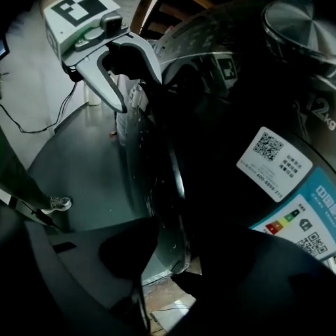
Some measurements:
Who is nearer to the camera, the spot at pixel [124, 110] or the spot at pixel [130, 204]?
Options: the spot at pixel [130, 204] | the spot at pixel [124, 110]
the spot at pixel [124, 110]

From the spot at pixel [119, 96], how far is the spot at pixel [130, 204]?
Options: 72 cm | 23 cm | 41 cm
72 cm

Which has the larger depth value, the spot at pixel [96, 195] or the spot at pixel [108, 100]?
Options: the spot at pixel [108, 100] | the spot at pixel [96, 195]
the spot at pixel [96, 195]

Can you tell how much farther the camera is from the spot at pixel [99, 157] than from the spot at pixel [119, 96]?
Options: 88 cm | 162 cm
88 cm

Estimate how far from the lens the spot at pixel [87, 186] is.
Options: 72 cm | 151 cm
72 cm

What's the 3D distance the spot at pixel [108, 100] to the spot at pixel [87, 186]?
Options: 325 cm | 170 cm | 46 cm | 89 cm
89 cm

